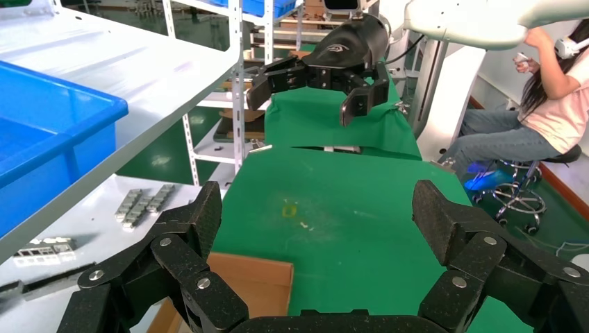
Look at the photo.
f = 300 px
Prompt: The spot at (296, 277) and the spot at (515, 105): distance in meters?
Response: Looks like 3.31 metres.

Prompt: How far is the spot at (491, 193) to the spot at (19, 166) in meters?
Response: roughly 2.73 metres

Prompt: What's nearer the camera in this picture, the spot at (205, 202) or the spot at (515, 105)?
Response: the spot at (205, 202)

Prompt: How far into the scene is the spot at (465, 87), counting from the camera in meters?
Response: 1.79 metres, roughly.

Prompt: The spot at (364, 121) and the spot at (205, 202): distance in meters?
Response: Around 1.37 metres, point to point.

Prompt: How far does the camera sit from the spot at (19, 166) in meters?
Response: Close to 0.24 metres.

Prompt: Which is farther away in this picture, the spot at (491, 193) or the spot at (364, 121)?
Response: The spot at (491, 193), by depth.

